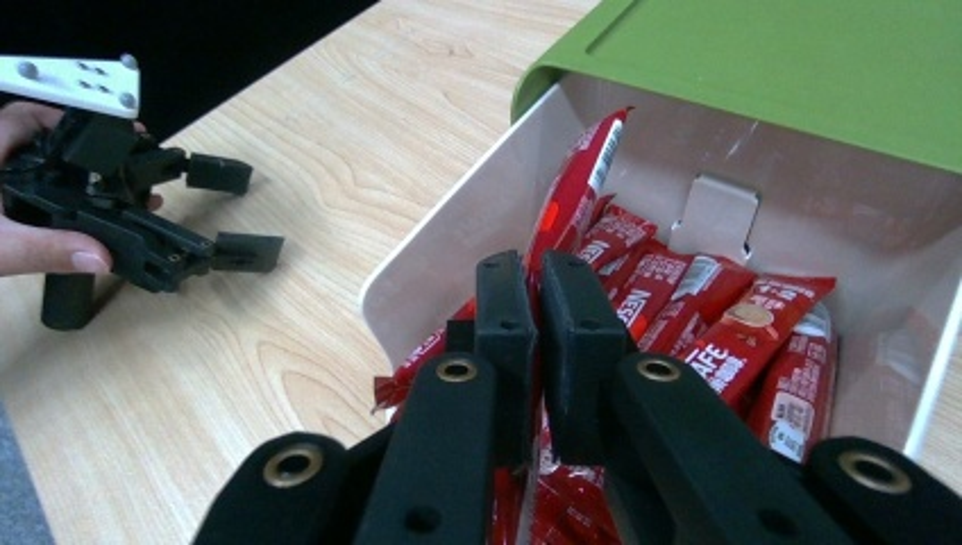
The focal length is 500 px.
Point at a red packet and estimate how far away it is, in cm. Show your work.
Location: (729, 355)
Endpoints: (733, 306), (782, 343)
Apparent size = √((782 - 733)² + (343 - 306)²) = 61 px
Physical size ≈ 2.0 cm
Depth = focal length × physical size / apparent size = 500 × 2.0 / 61 = 16.4 cm
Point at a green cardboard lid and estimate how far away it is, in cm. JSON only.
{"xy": [833, 69], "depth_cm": 15.3}
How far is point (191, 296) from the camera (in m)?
0.312
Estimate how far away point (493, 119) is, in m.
0.366
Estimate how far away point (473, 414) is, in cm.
6.4
